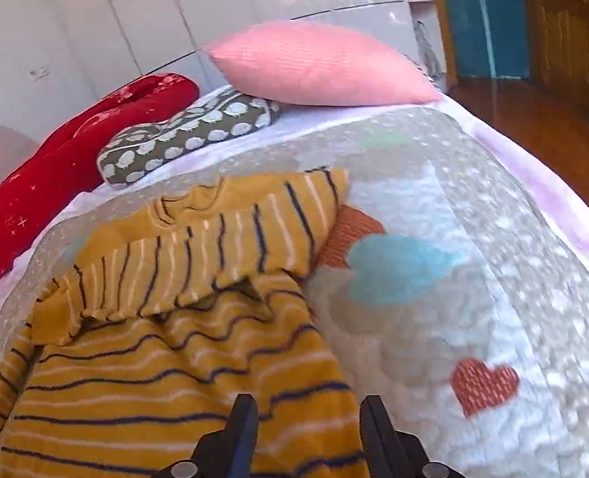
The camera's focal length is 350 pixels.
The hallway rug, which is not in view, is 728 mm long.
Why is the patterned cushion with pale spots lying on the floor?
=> It isn't; it's on the bed.
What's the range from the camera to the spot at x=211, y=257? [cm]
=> 33.2 cm
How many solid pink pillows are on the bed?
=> There is one solid pink pillow on the bed.
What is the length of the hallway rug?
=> The hallway rug is 728 mm long.
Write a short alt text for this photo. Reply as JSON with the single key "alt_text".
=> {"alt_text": "A striped mustard-yellow top laid out on a bed with a heart-patterned quilt, with gripper jaws at the bottom edge."}
